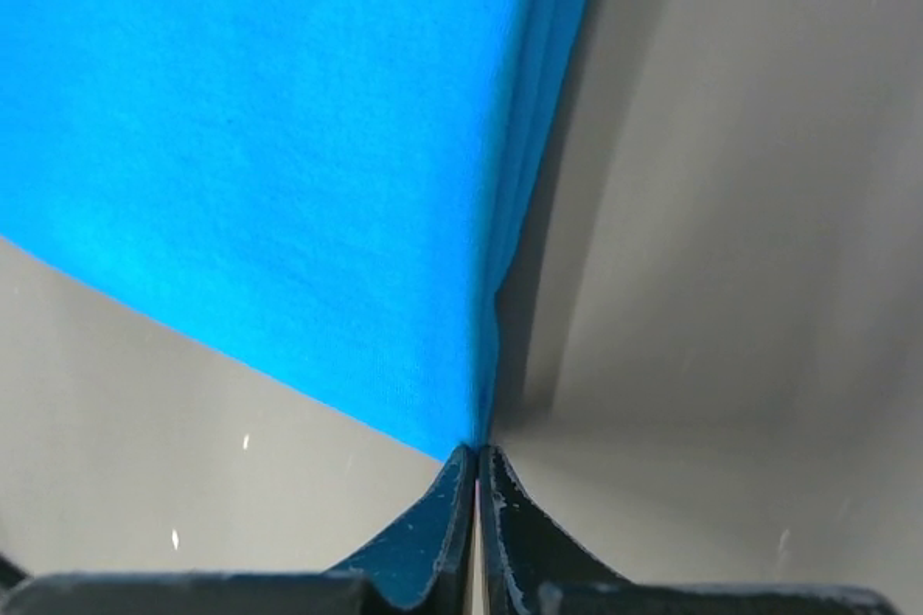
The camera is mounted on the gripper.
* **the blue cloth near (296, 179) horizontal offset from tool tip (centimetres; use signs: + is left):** 4
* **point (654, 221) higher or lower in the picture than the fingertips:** higher
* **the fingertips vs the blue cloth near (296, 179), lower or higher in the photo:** lower
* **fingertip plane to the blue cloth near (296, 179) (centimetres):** 5
